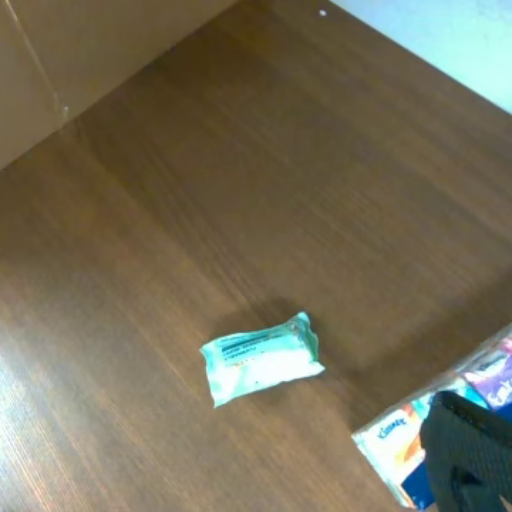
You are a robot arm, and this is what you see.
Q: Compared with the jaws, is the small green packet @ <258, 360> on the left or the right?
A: My answer: right.
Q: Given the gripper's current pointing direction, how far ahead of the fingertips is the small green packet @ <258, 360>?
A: 0.290 meters from the fingertips.
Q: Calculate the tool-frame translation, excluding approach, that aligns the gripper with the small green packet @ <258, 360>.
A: The gripper should go 0.056 meters right and 0.216 meters down.
